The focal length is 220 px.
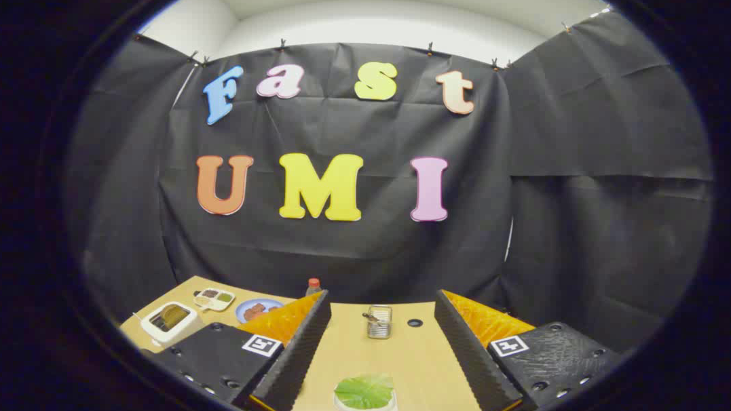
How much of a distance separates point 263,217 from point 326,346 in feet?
2.12

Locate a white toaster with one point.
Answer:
[168, 320]

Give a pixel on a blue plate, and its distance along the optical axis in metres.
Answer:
[258,308], 0.642 metres

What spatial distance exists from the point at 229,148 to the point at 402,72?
3.033 feet

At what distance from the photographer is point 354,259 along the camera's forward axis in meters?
0.91

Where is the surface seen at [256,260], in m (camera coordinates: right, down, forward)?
(-0.502, 0.286, 0.877)

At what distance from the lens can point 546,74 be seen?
1.651ft

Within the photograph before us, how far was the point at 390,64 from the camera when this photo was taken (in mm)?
842

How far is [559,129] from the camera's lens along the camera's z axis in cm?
52.8

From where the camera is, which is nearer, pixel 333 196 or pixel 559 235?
pixel 559 235

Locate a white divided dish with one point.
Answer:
[214, 298]

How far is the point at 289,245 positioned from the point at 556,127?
1.25 meters

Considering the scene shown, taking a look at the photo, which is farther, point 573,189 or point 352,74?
point 352,74

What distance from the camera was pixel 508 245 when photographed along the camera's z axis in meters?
0.85

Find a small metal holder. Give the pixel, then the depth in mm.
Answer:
(379, 321), 570 mm

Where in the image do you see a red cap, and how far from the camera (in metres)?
(315,284), 0.578 metres

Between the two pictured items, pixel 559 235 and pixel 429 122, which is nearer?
pixel 559 235

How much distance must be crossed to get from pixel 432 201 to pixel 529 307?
702mm

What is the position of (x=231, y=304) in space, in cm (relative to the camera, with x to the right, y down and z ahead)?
(-53.5, 44.5, 64.1)

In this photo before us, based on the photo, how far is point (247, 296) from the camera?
72.8cm

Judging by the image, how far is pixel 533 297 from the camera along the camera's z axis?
1.991 feet

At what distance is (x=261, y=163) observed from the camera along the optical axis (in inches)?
34.41
